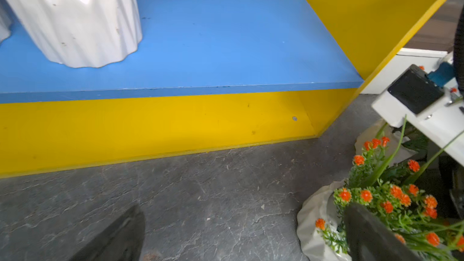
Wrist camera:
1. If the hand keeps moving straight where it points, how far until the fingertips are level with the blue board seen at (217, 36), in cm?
20.1
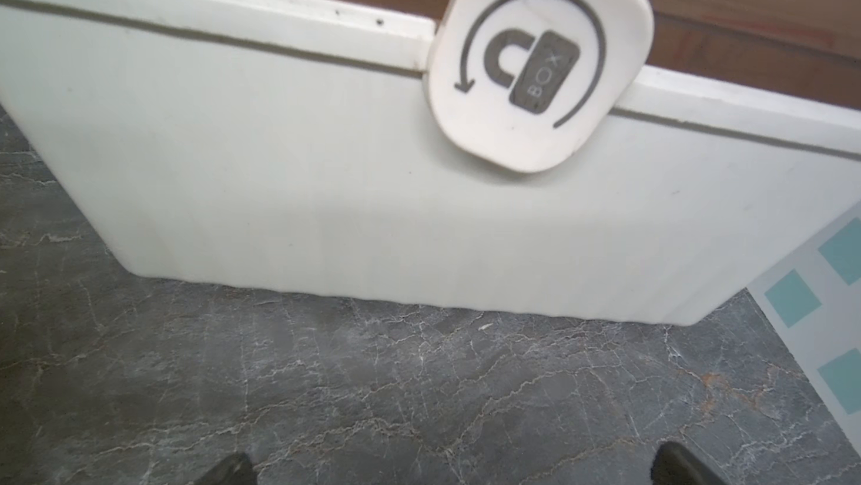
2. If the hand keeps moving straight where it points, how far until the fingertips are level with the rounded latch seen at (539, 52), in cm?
5.3
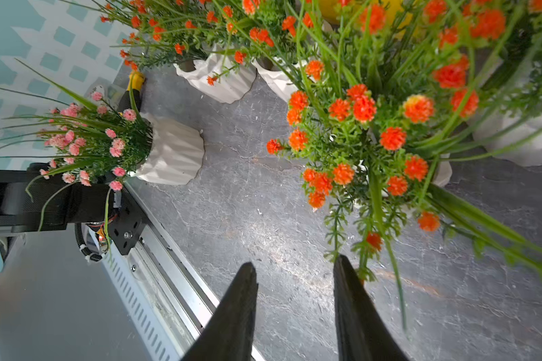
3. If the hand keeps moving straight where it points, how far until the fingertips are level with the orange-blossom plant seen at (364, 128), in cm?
3.1
